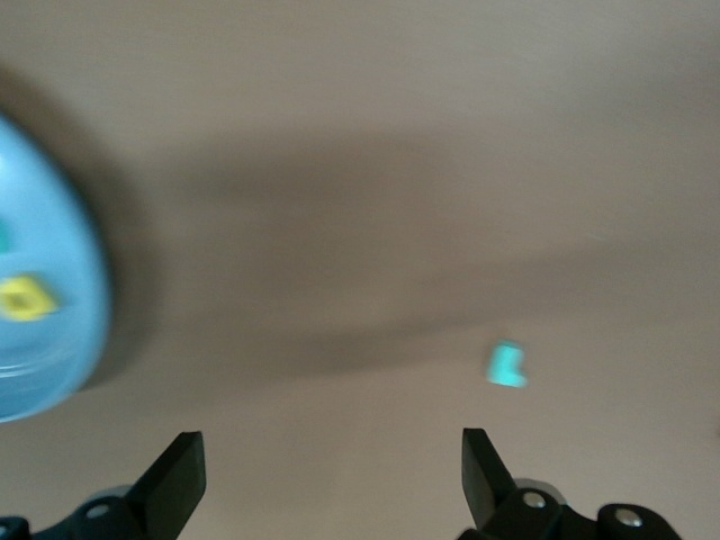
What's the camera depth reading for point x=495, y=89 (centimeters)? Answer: 19.4
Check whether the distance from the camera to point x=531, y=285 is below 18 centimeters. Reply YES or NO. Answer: NO
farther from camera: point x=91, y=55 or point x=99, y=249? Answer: point x=99, y=249
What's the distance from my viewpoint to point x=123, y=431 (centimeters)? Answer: 28.1
